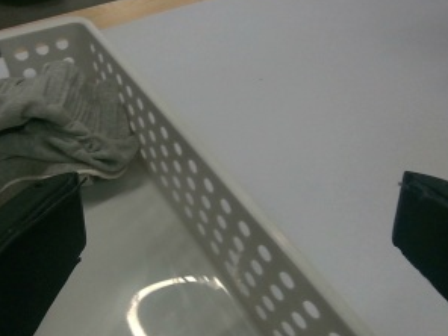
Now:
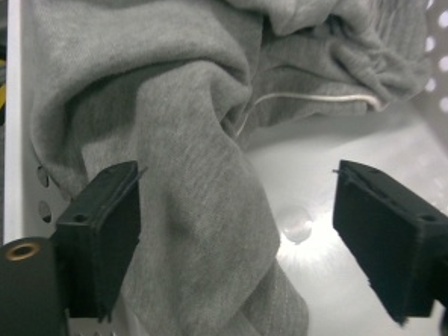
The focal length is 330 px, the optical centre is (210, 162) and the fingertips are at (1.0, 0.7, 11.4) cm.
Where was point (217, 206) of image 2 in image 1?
out of view
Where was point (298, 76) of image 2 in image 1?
[30, 162]
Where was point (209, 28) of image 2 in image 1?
out of view
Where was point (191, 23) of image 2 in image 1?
out of view
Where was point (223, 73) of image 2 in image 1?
out of view
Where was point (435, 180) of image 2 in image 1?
[159, 225]
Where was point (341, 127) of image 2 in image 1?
[88, 195]
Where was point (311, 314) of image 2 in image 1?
out of view
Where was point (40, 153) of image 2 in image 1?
out of view
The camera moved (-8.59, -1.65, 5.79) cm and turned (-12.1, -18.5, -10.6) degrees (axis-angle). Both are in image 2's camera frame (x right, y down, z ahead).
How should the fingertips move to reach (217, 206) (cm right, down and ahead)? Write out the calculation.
Same point in image 1: out of view, so can't triangulate
Estimated depth ≈ 11.1 cm
Right of the camera = (x - centre x) × depth / focal length = (217 - 210) × 11.1 / 330 = 0.2 cm
Down from the camera = (y - centre y) × depth / focal length = (206 - 162) × 11.1 / 330 = 1.5 cm
From the fingertips = (right, down, depth) - fingertips = (0.2, 1.5, 11.1) - (1.0, 0.7, 11.4) = (-0.8, 0.8, -0.3) cm
If I closed now, would that point be between the fingertips? yes
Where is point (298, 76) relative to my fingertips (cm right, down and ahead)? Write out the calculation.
Same point in image 1: (30, 162)
Lens distortion: small
Without the rotation = (30, 162) rotated by (12.1, 18.5, 10.6) degrees = (157, 73)
Shift in x = 157 - 298 = -141 px
Pixels from centre = 157 - 210 = -53 px
Depth = (focal length × move right - pixels from centre × move ahead) / shift = (330 × (-8.59) - (-53) × 5.79) / (-141) = (-2834.7 - (-306.87)) / (-141) = -2527.83 / (-141) = 17.9 cm
Right of the camera = (x - centre x) × depth / focal length = (298 - 210) × 17.9 / 330 = 4.8 cm
Down from the camera = (y - centre y) × depth / focal length = (76 - 162) × 17.9 / 330 = -4.7 cm
From the fingertips = (right, down, depth) - fingertips = (4.8, -4.7, 17.9) - (1.0, 0.7, 11.4) = (3.8, -5.4, 6.5) cm
If I closed now, would that point be between the fingertips? no
